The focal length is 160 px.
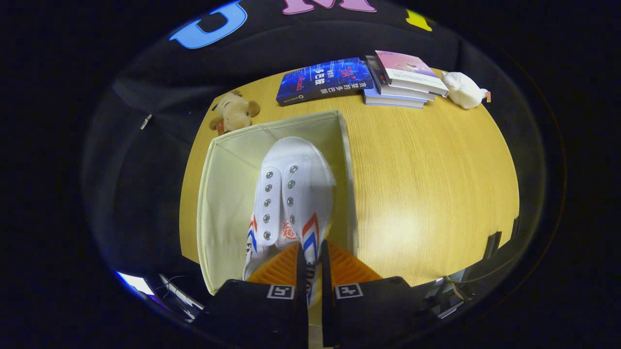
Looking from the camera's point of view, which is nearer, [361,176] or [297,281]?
[297,281]

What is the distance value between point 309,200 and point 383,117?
1.098ft

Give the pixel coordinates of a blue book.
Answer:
(322, 80)

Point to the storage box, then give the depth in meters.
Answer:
(218, 194), 0.232 meters

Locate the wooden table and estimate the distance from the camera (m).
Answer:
(427, 169), 0.274 m

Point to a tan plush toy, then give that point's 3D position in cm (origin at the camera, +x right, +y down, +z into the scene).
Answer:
[234, 112], at (-25.4, -24.7, 41.6)

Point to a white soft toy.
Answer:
(463, 89)

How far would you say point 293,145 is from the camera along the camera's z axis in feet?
0.54

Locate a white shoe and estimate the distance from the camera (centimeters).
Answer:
[291,194], 14.1 centimeters

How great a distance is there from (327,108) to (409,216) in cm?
35.7

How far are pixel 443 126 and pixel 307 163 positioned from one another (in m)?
0.40

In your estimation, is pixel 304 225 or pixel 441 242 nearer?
pixel 304 225

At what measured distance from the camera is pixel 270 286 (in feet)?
0.21

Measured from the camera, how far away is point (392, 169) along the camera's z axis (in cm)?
29.6

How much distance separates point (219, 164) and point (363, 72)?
414 millimetres

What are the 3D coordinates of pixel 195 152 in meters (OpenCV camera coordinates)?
(-0.495, -0.134, 0.515)

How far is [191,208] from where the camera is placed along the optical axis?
413 mm

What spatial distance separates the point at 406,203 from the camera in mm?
266

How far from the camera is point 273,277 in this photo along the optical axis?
0.265ft

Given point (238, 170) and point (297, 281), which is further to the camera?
point (238, 170)

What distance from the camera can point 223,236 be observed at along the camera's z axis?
0.23 metres

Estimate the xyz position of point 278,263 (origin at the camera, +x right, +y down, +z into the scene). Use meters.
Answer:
(-0.027, 0.070, 0.100)

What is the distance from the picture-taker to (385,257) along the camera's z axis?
0.24 meters
